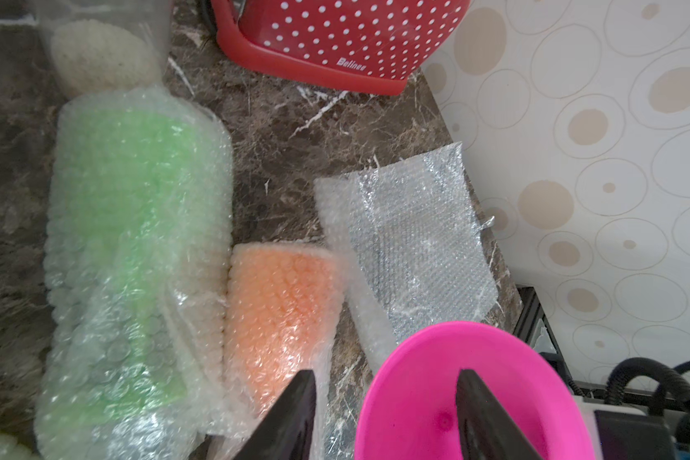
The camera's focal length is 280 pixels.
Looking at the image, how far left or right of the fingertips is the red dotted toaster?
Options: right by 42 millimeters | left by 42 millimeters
left by 42 millimeters

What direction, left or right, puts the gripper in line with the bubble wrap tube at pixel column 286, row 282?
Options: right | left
left

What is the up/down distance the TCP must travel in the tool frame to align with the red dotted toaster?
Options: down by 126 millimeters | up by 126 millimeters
up by 126 millimeters

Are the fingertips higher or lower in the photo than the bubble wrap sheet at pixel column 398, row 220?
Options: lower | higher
lower

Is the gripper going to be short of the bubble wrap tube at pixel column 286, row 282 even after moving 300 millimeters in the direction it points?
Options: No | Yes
No

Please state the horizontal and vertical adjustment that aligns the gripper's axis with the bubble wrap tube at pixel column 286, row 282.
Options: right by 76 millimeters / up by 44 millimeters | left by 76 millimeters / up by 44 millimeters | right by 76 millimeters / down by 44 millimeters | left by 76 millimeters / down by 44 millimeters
left by 76 millimeters / down by 44 millimeters

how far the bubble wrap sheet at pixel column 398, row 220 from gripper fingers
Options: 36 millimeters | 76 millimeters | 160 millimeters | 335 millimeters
335 millimeters

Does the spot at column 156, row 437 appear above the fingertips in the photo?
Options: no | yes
no

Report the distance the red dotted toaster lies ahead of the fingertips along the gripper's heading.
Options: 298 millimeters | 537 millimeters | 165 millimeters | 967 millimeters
298 millimeters

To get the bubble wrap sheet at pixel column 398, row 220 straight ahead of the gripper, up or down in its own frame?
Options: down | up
down

